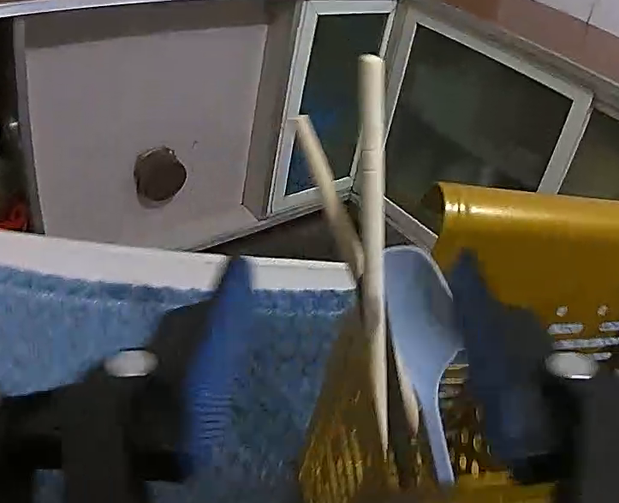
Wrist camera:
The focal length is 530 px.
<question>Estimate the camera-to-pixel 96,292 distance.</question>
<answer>30.9 centimetres.</answer>
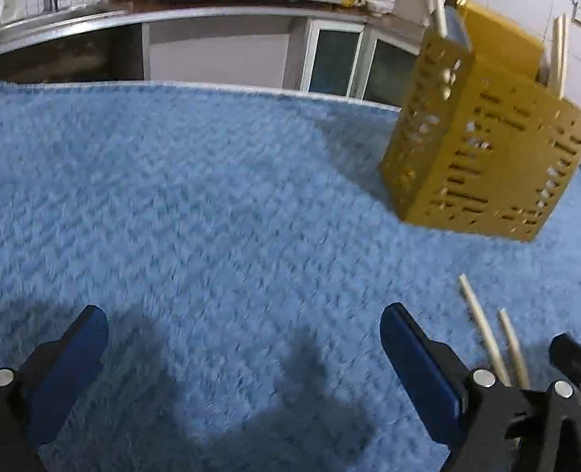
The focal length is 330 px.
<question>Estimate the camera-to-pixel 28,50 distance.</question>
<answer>56.4 centimetres.</answer>
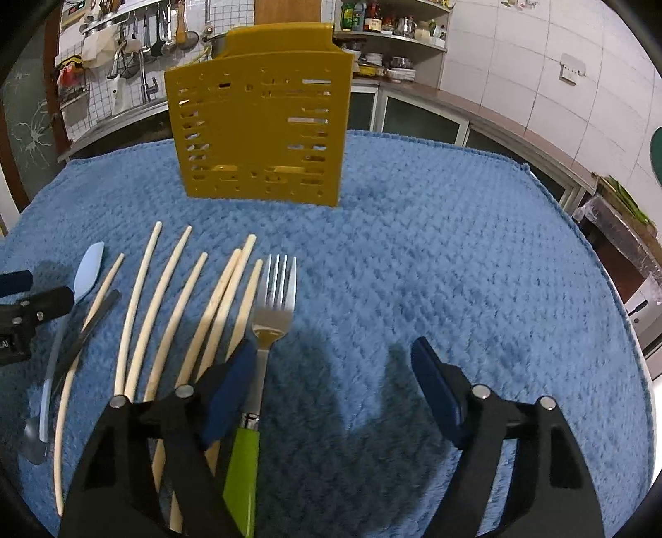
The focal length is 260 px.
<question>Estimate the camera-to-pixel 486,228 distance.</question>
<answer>21.9 centimetres.</answer>
